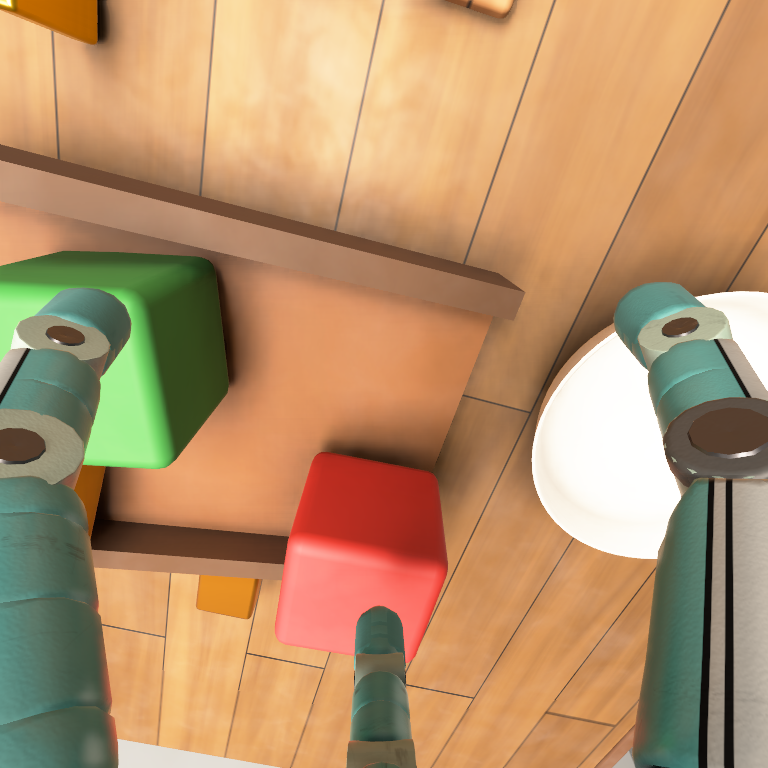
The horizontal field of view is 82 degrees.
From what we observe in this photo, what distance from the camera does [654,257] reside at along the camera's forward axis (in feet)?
0.863

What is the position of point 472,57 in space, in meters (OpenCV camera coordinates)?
(0.045, -0.166, 0.224)

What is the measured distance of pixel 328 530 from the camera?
21.4 cm

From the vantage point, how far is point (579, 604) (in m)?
0.394

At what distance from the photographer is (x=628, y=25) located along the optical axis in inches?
8.51

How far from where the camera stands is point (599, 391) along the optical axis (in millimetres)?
287

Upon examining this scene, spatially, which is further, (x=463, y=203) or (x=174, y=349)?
(x=463, y=203)

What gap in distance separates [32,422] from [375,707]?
0.117 metres

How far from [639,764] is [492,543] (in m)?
0.338

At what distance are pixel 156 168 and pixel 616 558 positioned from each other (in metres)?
0.437

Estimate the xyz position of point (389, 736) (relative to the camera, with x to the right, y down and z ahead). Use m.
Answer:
(0.001, 0.095, 0.119)

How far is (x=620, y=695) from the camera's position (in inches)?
17.74

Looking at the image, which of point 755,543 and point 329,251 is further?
point 329,251

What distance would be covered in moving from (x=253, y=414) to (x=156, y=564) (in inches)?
4.74

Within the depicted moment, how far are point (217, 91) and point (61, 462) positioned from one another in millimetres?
239

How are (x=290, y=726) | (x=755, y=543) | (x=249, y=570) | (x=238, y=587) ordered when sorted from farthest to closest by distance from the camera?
1. (x=290, y=726)
2. (x=238, y=587)
3. (x=249, y=570)
4. (x=755, y=543)

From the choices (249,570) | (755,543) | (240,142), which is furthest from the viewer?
(249,570)

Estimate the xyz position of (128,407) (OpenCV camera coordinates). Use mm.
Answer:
(-101, 9, 174)

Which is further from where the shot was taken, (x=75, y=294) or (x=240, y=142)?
(x=240, y=142)

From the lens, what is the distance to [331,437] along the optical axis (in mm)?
288

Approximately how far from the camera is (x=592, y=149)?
9.43 inches

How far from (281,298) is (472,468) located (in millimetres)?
190

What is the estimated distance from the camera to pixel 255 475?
0.294 metres
